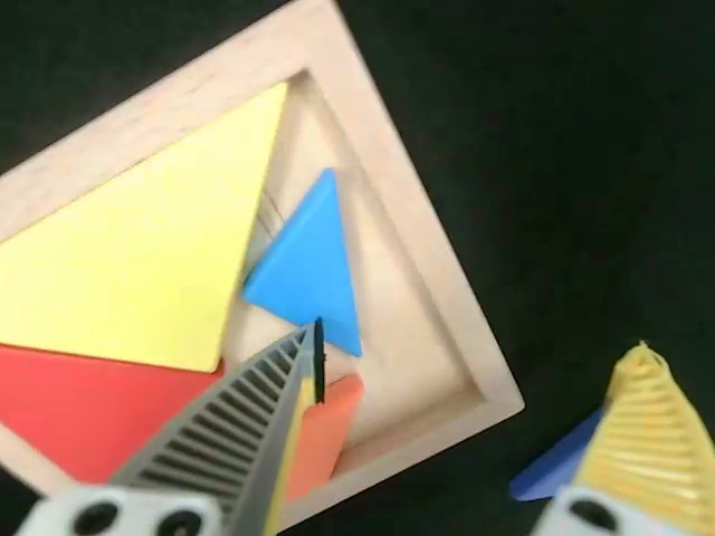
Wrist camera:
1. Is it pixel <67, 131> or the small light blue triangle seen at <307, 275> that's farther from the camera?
the small light blue triangle seen at <307, 275>
